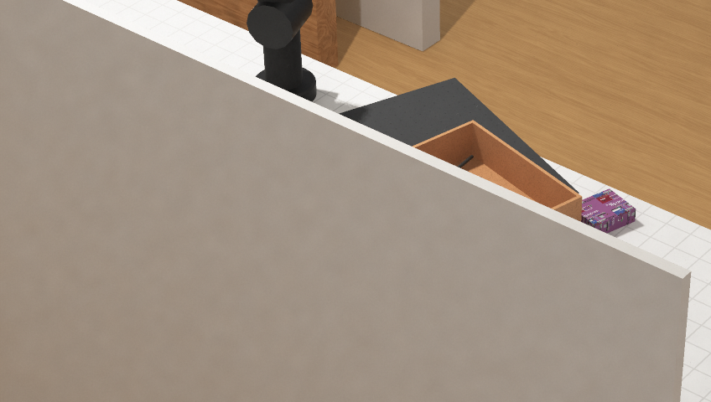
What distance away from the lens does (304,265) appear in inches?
119.51

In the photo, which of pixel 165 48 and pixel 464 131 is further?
pixel 464 131

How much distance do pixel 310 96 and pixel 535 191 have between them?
0.52 m

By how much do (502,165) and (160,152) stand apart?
69.8 centimetres

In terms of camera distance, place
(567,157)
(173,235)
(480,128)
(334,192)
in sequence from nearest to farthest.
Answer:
(334,192) < (173,235) < (480,128) < (567,157)

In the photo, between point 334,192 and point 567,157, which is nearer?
point 334,192

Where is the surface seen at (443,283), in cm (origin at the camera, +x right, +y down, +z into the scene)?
(12.6, 11.7, 283.1)

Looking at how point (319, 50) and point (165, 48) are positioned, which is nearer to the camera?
point (165, 48)

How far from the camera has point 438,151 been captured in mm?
3566

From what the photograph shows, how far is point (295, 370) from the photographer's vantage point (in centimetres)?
318.7

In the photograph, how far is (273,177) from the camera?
2981 millimetres

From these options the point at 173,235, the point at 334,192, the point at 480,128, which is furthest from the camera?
the point at 480,128

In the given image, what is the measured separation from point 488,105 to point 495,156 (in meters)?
1.71

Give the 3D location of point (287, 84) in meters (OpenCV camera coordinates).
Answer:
(-0.129, -0.221, 3.761)

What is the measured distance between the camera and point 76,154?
3.32 meters

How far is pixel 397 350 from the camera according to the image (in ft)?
9.78

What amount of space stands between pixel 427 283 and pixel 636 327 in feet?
1.20

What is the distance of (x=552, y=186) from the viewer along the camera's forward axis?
11.294 feet

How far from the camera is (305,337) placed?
3125mm

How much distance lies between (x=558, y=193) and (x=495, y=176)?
0.17 metres

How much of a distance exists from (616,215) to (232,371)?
2.329 feet

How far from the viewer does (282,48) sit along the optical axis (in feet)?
12.19

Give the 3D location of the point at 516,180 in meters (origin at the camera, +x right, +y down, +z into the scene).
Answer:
(0.286, -0.036, 3.532)
